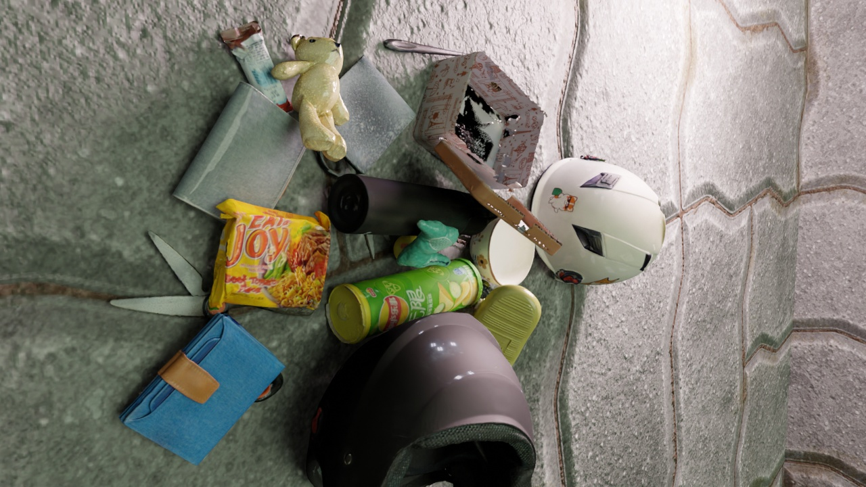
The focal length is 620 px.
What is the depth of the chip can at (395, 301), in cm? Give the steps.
Edges: (328, 320), (479, 271)
Actual size across the line of sight ≈ 20.3 cm
Apparent size = sqrt((479 - 328)^2 + (320 - 271)^2) = 159 px
Depth = focal length * actual size / apparent size = 620 * 20.3 / 159 = 79.2 cm
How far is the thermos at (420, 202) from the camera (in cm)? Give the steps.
Edges: (327, 202), (494, 217)
Actual size across the line of sight ≈ 21.1 cm
Apparent size = sqrt((494 - 327)^2 + (217 - 202)^2) = 168 px
Depth = focal length * actual size / apparent size = 620 * 21.1 / 168 = 77.9 cm
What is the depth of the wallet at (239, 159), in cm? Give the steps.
Edges: (278, 106), (212, 216)
Actual size across the line of sight ≈ 13.1 cm
Apparent size = sqrt((278 - 212)^2 + (216 - 106)^2) = 128 px
Depth = focal length * actual size / apparent size = 620 * 13.1 / 128 = 63.5 cm
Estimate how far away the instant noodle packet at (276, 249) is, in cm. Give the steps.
Edges: (216, 255), (329, 255)
Actual size across the line of sight ≈ 11.5 cm
Apparent size = 329 - 216 = 113 px
Depth = focal length * actual size / apparent size = 620 * 11.5 / 113 = 63.1 cm
